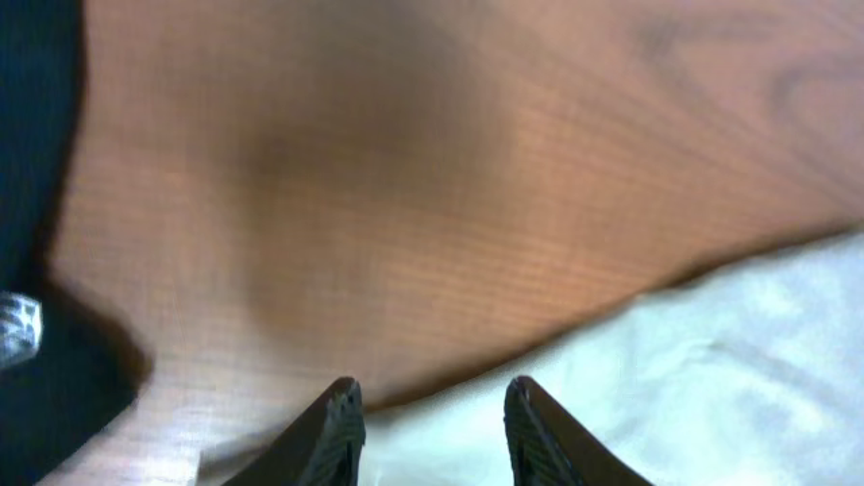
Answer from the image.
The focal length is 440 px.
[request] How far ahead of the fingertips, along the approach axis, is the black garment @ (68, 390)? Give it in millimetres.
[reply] Around 25mm to go.
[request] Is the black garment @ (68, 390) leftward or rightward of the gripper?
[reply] Going by the photo, left.
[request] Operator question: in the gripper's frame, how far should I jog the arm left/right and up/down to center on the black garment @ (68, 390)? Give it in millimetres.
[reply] Shift 108mm to the left and 23mm down.
